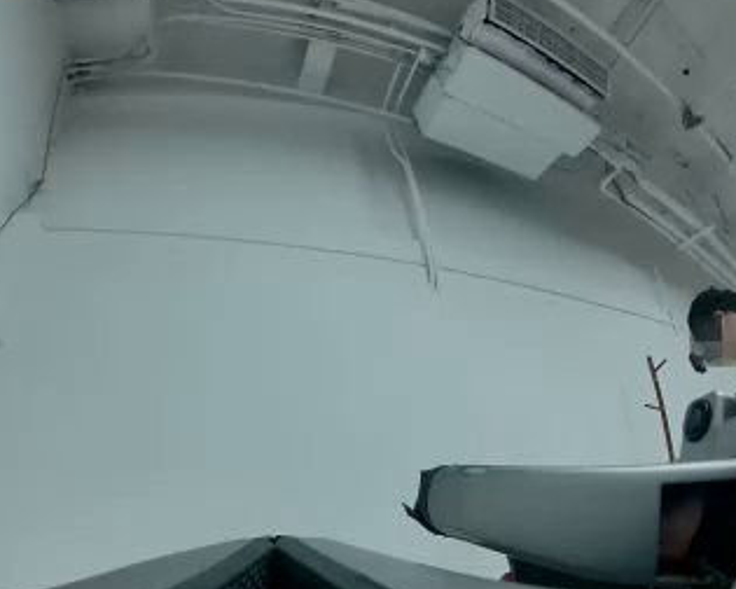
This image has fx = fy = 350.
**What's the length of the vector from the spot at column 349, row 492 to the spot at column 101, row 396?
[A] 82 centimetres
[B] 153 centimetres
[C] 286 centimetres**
[A]

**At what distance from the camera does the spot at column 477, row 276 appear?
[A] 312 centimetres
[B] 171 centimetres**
[B]

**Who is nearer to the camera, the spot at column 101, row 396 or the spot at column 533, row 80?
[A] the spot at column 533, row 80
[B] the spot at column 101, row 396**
[B]

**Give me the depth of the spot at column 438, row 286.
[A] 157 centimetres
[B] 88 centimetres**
[A]

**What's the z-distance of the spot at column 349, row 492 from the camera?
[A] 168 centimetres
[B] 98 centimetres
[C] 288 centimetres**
[B]

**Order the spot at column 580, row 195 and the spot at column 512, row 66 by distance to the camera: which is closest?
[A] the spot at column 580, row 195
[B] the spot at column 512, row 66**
[B]

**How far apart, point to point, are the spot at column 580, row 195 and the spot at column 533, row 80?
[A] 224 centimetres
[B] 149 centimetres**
[B]

